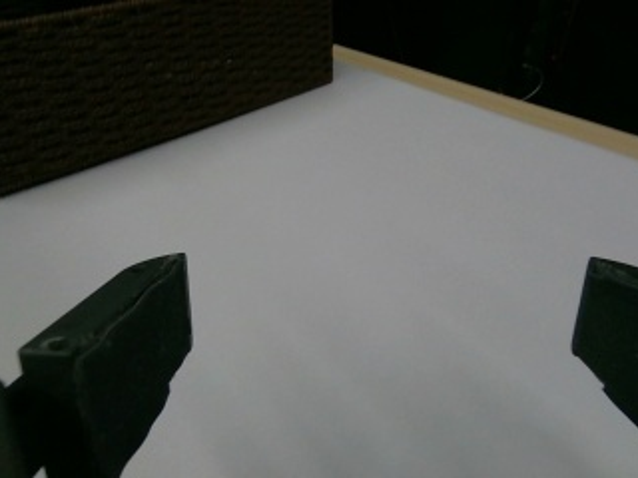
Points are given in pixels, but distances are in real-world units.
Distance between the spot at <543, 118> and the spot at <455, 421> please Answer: Roughly 15.9 inches
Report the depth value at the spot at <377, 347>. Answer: Roughly 9.4 inches
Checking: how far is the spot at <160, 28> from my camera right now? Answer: Roughly 14.9 inches
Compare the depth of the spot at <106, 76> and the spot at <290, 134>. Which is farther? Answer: The spot at <290, 134>
